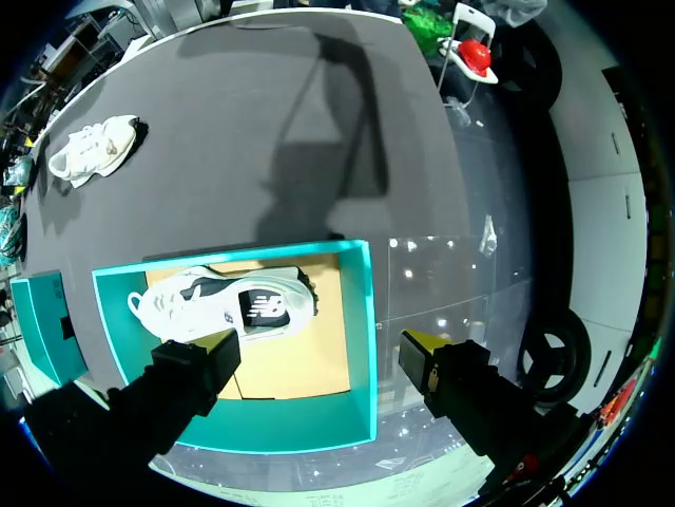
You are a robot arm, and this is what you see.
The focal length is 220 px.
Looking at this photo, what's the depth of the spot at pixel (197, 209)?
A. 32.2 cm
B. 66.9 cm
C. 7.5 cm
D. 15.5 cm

A.

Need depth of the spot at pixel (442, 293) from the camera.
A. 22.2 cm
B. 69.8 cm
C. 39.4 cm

C.

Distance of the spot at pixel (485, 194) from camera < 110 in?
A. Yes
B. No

A.

